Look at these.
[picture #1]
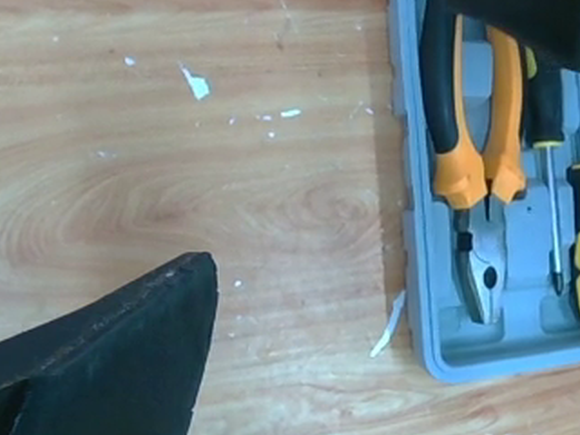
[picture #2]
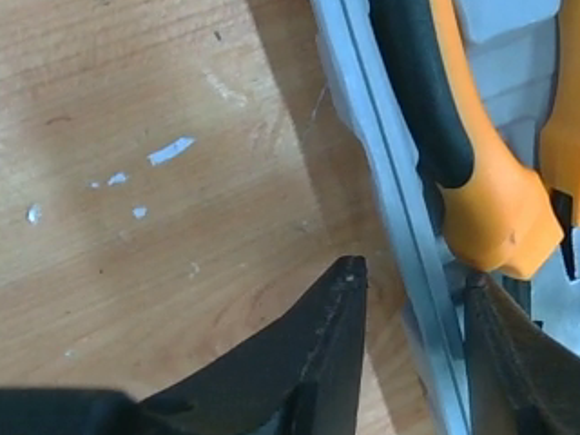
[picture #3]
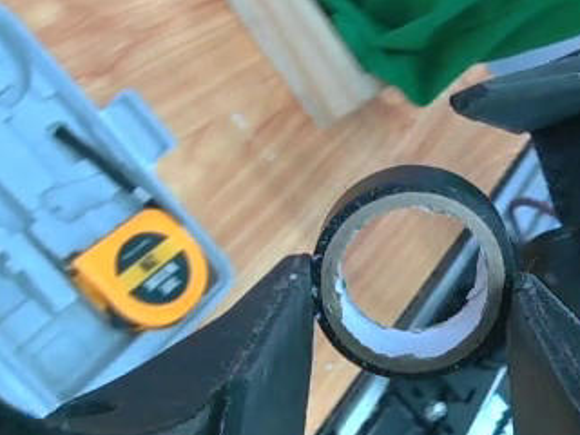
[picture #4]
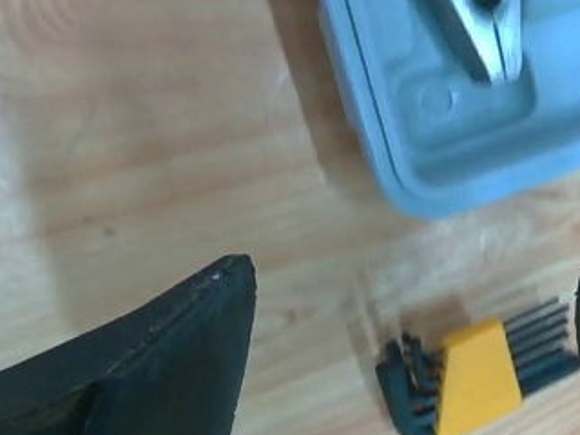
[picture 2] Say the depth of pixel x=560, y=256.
146 mm.

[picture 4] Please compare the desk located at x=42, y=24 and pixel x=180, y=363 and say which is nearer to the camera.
Pixel x=180, y=363 is nearer.

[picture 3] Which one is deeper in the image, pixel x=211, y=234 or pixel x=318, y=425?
Pixel x=211, y=234 sits farther back.

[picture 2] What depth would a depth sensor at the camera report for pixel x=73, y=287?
Depth: 143 mm.

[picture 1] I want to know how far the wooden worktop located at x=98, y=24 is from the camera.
302 mm from the camera.

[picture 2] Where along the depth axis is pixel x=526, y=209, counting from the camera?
Around 133 mm.

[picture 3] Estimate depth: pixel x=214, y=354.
It's roughly 97 mm from the lens.

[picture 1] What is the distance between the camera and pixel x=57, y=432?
Close to 93 mm.

